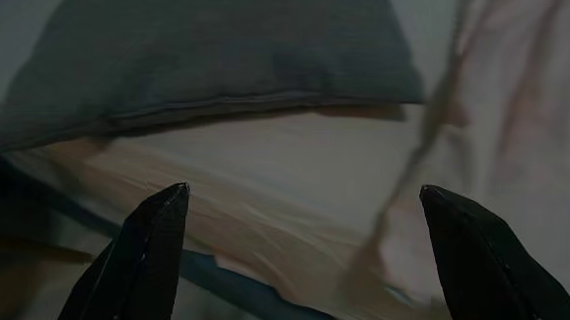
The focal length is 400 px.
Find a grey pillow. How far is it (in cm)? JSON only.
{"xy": [274, 16], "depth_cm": 37.7}
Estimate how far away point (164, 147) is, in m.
0.429
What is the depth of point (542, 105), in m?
0.292
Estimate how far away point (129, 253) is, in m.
0.078
